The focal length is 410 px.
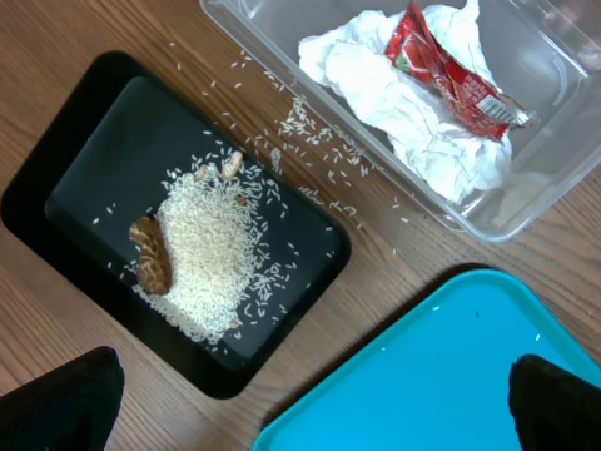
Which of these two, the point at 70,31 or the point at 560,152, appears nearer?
the point at 560,152

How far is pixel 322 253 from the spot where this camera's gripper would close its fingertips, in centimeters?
27.2

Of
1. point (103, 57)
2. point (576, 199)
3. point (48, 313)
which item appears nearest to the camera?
point (576, 199)

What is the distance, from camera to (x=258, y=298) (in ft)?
1.233

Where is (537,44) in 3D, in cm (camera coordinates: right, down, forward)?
(20.1, -15.3, 33.3)

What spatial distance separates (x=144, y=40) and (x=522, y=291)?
402 millimetres

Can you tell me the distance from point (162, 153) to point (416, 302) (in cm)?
26.7

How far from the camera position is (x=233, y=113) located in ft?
1.220

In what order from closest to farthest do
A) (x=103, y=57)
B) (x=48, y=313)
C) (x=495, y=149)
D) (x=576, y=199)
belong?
(x=495, y=149) < (x=576, y=199) < (x=103, y=57) < (x=48, y=313)

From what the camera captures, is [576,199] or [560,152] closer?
[560,152]

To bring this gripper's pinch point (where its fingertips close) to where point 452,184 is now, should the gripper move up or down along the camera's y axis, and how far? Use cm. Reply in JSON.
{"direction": "up", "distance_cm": 6.5}

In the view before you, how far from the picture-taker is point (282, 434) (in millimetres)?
379

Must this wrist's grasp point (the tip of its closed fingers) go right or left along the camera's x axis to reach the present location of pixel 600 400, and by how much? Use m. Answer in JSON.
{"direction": "right", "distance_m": 0.048}

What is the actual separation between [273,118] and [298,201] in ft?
0.254

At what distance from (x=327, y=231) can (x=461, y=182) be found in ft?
0.397

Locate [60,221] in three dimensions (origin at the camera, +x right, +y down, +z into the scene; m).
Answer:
(-0.229, -0.004, 0.397)

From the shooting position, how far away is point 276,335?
1.229 feet

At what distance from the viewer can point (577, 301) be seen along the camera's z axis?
1.111 ft

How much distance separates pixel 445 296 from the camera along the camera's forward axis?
1.150 ft

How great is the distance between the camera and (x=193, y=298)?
15.08 inches

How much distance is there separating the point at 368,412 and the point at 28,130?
41.7 centimetres

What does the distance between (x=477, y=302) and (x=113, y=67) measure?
0.389 meters

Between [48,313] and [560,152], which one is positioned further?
[48,313]

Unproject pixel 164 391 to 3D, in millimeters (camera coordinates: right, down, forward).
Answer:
(-130, 159, 394)

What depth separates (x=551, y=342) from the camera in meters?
0.340

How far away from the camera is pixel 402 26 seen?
316mm

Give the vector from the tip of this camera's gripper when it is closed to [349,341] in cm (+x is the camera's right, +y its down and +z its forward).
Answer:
(4.2, 7.1, 27.2)
